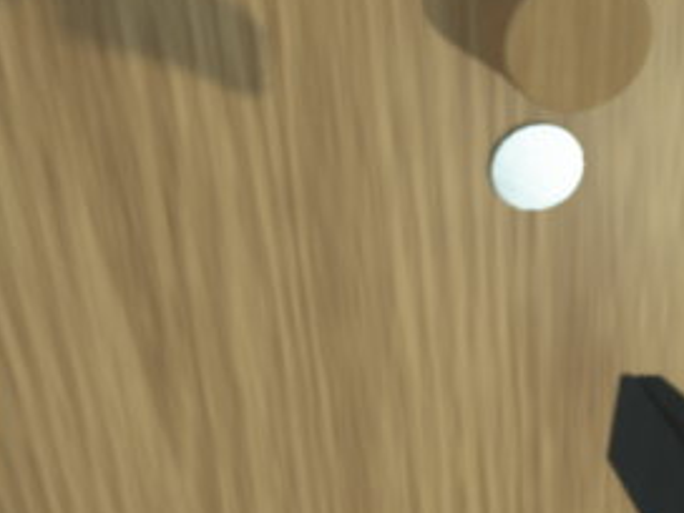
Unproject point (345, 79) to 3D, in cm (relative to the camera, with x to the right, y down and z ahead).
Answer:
(0.1, -4.9, 20.1)

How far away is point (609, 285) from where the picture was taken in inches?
9.23

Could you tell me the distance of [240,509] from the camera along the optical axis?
0.268 meters

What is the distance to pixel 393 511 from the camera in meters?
0.271

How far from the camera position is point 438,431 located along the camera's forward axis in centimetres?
25.6

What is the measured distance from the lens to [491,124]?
0.209m

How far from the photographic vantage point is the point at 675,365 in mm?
249

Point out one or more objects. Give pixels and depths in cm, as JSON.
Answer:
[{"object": "cylinder", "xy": [567, 33], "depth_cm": 17.1}, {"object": "coin", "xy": [536, 167], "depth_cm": 21.3}]

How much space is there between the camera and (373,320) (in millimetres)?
236

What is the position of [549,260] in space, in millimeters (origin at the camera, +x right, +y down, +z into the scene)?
(62, 0, 229)

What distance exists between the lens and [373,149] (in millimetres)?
211
